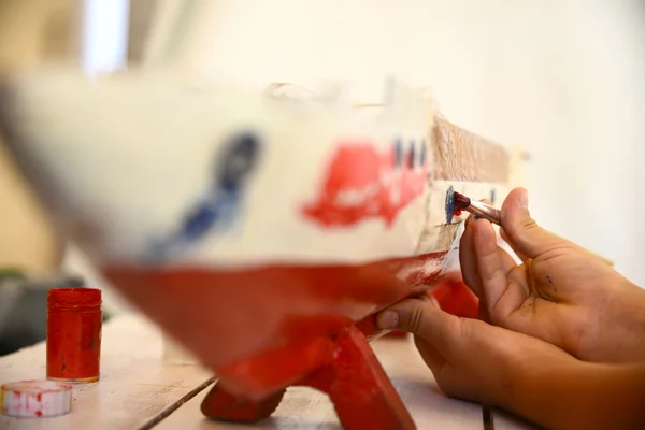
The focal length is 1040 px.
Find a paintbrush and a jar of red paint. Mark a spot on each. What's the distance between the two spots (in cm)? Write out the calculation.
Paintbrush: at (483, 213), depth ≈ 82.1 cm
Jar of red paint: at (74, 334), depth ≈ 82.7 cm
Difference across the image ≈ 33.6 cm
Depth difference = 82.7 - 82.1 = 0.6 cm
Distance = √(difference across the image² + depth difference²) = √(33.6² + 0.6²) = 33.6 cm
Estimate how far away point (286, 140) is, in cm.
58.3
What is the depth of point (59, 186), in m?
0.543
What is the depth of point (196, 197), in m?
0.558
